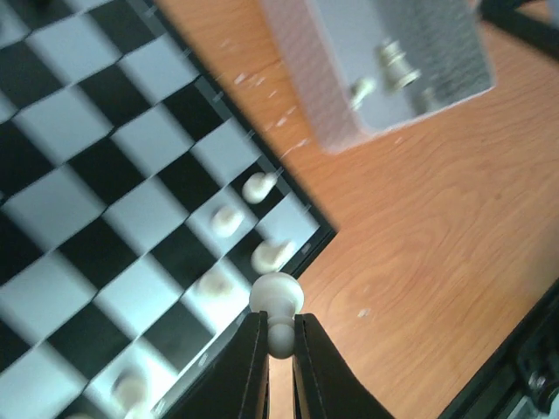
### Could you estimate how far the spot at [546, 163] is from the camera?
a) 410 mm b) 624 mm
a

### Of the spot at [528, 87] and the spot at [512, 264], which has the smaller depth?
a) the spot at [512, 264] b) the spot at [528, 87]
a

### Camera-to-spot at [272, 16] range?
a) 103 mm b) 256 mm c) 163 mm d) 66 mm
b

### For my depth test, please say which of the spot at [188, 273] and the spot at [493, 236] is the farther object.
a) the spot at [188, 273] b) the spot at [493, 236]
b

### How far away from the viewer does the spot at [379, 68] sit?
a) 306 mm b) 564 mm
a

### Tell me the distance between the spot at [512, 264] and the spot at [528, 87].
a) 225 mm b) 327 mm c) 154 mm
a

